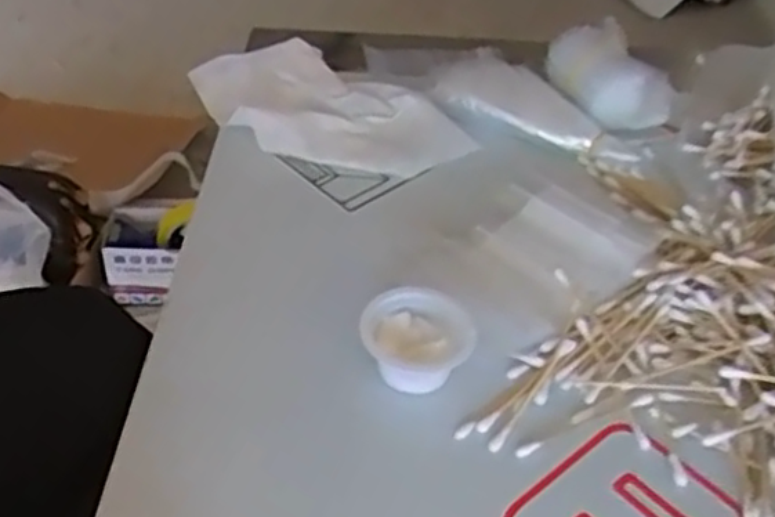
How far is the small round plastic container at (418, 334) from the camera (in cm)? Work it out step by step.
Edge pixels: (360, 337), (477, 337)
Real size ≈ 5.8 cm
Size in pixels = 477 - 360 = 117 px
Focal length ≈ 860 px
Distance from the camera = focal length × real size / size in pixels = 860 × 5.8 / 117 = 42.6 cm
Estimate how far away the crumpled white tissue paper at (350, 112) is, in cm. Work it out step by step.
Edge pixels: (209, 59), (438, 165)
Real size ≈ 17.3 cm
Size in pixels = √((438 - 209)² + (165 - 59)²) = 252 px
Distance from the camera = focal length × real size / size in pixels = 860 × 17.3 / 252 = 59.0 cm
